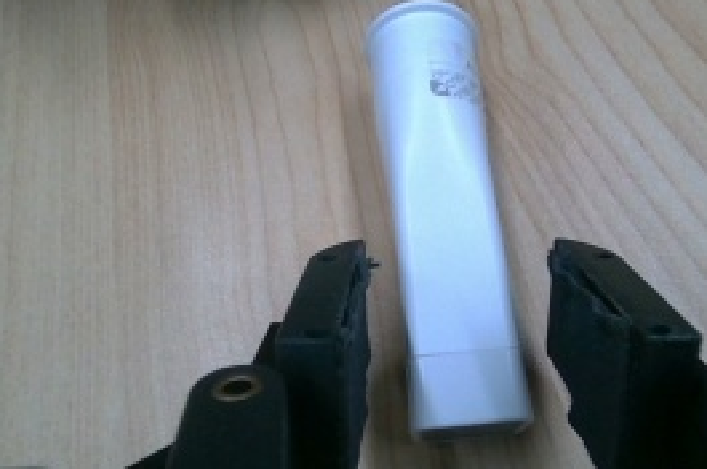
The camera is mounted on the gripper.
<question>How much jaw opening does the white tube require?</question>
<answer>0.02 m</answer>
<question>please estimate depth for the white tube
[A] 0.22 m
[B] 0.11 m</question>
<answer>B</answer>
